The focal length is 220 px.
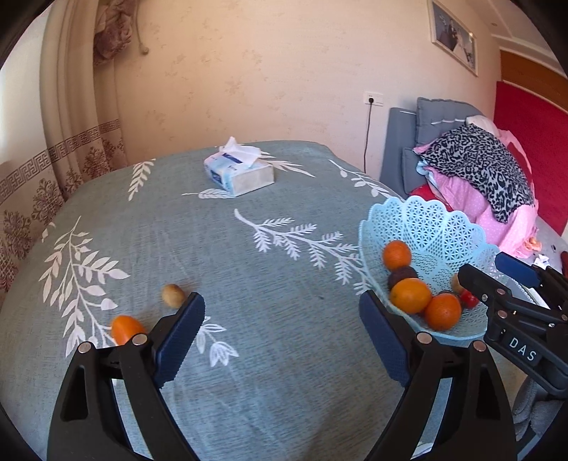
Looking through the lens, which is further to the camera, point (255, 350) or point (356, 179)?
point (356, 179)

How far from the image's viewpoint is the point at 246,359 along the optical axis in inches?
6.67

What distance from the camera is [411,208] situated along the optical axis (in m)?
0.28

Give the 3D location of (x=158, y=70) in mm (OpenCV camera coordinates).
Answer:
(-609, -807, 719)

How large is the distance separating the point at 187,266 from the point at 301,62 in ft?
4.02

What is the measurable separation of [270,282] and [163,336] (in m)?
0.17

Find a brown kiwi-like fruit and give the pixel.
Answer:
[173,295]

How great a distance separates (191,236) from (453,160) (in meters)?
1.55

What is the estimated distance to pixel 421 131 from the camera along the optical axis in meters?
1.21

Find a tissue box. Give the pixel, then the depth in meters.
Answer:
(240, 172), 0.365 meters

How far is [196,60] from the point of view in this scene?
2.512 feet

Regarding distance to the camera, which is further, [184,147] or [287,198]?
[184,147]

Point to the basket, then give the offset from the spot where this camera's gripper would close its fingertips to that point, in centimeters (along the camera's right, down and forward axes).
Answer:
[426, 220], offset (21.6, -5.5, 14.3)

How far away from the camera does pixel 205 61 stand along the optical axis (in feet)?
2.57

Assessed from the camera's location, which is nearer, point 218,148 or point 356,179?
point 356,179

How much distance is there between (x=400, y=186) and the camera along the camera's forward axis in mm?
1403

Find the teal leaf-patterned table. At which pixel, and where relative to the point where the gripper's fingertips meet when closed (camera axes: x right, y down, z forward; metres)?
(266, 270), offset (-0.017, 0.007, 0.125)

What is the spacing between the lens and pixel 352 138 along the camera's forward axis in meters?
1.32

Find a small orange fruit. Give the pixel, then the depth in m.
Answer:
[124,328], 0.149 m

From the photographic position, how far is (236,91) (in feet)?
3.07

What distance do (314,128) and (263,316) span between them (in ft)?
4.08

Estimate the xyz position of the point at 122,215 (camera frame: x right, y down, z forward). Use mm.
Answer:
(-302, -36, 334)
